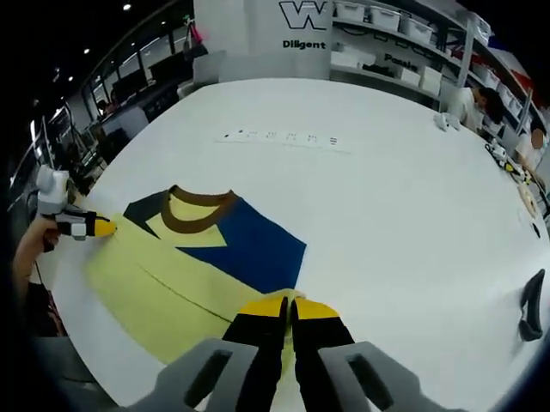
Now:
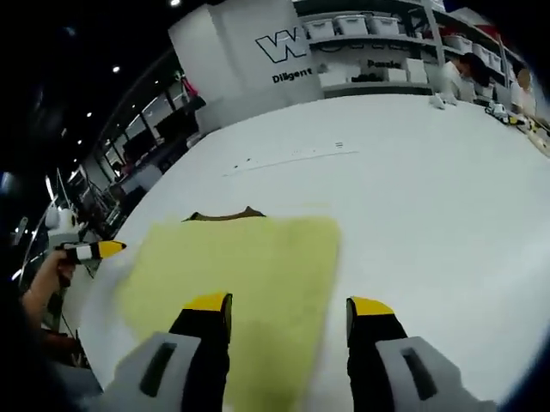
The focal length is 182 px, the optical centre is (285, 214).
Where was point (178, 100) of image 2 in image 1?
[179, 43]
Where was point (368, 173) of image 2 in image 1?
[355, 182]
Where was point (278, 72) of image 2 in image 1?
[290, 38]
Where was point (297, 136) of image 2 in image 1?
[295, 116]
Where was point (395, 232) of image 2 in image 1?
[364, 249]
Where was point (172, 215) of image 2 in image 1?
[153, 175]
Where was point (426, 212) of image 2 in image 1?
[397, 237]
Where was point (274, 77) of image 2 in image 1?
[285, 42]
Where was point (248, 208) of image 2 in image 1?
[231, 191]
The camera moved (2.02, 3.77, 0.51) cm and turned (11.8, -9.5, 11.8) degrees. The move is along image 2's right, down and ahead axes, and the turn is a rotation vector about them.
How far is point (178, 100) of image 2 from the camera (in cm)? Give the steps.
Same point in image 1: (179, 43)
Lens distortion: too large to triangulate
Estimated depth: about 245.5 cm
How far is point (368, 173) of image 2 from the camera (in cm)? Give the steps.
Same point in image 1: (355, 182)
Lens distortion: too large to triangulate
Estimated depth: about 24.5 cm
